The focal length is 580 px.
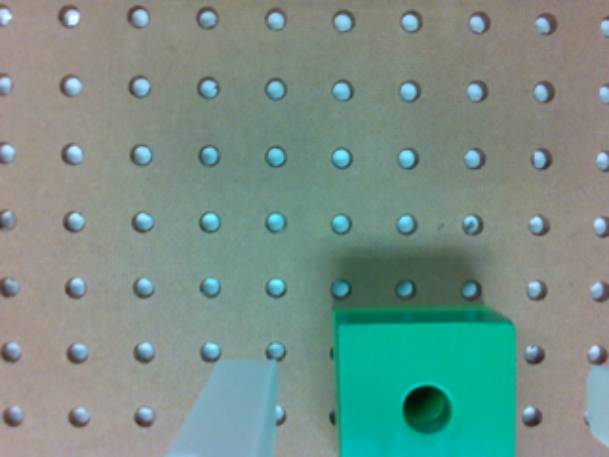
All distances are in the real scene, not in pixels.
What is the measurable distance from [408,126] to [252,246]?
0.075 m

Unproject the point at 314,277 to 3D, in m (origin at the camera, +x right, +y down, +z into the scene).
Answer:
(0.003, 0.019, 0.226)

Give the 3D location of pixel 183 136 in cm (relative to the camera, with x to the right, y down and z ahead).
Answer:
(-4.6, -3.4, 22.1)

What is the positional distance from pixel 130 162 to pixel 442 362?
20.5 centimetres

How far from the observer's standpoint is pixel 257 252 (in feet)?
0.738

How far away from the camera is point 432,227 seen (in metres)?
0.226

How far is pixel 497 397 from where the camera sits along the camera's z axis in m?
0.044

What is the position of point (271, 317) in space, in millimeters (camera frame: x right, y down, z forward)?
(-14, 35, 227)

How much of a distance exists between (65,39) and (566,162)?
0.194 meters

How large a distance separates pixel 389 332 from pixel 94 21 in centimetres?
21.0

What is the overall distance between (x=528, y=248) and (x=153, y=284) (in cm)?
14.5

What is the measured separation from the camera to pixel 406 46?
0.220 m

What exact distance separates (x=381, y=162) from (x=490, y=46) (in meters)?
0.059

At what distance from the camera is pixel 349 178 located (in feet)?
0.733

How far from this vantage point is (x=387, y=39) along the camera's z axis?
220 mm

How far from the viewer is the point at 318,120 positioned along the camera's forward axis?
0.727 ft

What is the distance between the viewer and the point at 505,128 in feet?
0.734

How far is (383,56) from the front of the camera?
0.220 meters
